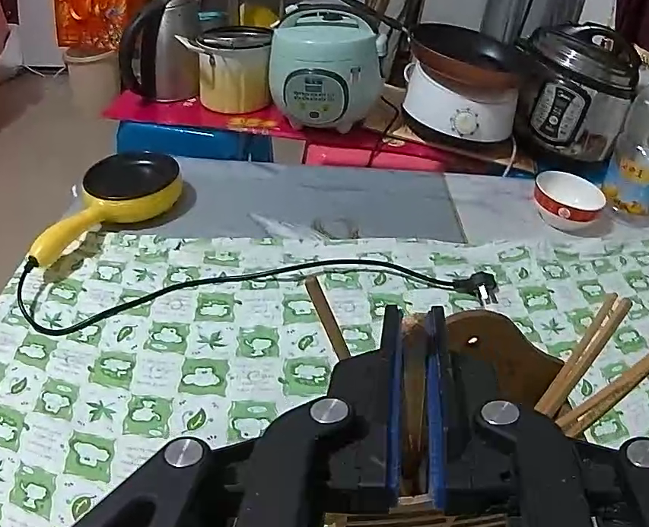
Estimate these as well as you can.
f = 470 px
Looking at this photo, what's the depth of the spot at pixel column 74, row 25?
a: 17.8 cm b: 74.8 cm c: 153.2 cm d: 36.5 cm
c: 153.2 cm
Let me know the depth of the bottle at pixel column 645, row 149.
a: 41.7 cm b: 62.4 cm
b: 62.4 cm
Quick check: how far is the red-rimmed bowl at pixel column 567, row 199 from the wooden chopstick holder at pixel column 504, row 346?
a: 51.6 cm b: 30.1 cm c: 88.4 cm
a: 51.6 cm
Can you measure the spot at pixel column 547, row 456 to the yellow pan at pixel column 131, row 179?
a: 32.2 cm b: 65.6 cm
b: 65.6 cm
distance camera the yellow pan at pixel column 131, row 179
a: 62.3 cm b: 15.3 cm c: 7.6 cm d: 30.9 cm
a: 62.3 cm
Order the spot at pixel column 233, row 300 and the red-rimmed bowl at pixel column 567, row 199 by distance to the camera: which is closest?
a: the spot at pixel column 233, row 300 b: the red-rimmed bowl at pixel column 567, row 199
a: the spot at pixel column 233, row 300
